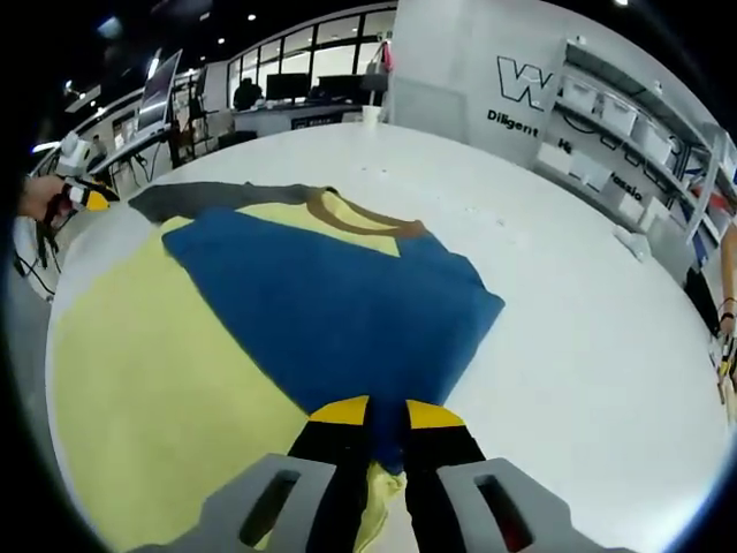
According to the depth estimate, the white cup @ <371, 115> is 71.5 centimeters from the camera.
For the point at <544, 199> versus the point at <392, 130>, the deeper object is the point at <392, 130>.
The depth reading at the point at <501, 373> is 13.9 centimeters.
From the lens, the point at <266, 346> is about 13.1 centimeters away.
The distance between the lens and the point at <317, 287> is 16.8 centimeters.
